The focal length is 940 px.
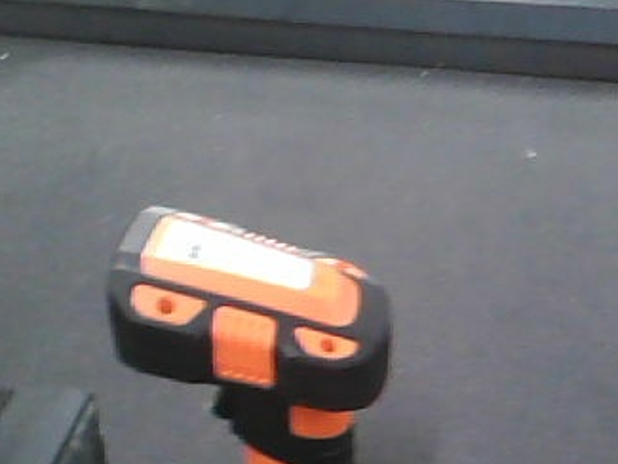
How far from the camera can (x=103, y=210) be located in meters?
0.743

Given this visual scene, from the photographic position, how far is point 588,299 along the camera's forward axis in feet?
2.050

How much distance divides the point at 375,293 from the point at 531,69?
0.651 meters

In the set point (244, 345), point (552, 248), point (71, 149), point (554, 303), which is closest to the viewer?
point (244, 345)

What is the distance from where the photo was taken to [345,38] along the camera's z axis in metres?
0.983

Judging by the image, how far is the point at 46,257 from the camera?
0.689 m

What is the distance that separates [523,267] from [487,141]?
198 millimetres

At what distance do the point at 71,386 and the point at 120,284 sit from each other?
223mm

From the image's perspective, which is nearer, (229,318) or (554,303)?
(229,318)

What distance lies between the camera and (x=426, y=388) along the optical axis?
558 mm

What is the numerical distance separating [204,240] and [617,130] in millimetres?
585

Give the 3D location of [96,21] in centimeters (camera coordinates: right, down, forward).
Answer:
(-22.5, -22.5, 103.6)

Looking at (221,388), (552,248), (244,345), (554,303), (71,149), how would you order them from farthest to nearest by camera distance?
(71,149) > (552,248) > (554,303) > (221,388) > (244,345)

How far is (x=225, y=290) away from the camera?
0.347 meters

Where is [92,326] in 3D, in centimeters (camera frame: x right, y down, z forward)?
(-13.5, 5.9, 62.0)

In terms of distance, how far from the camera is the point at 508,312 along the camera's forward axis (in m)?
0.617

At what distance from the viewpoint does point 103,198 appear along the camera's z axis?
0.760 m

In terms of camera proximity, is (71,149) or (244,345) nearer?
(244,345)

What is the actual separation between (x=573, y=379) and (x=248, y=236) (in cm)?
27.4

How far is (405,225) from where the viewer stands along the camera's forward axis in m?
0.712

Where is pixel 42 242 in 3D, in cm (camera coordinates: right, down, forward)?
(-18.8, 0.7, 70.6)

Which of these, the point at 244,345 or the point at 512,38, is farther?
the point at 512,38

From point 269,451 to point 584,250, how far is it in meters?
0.371
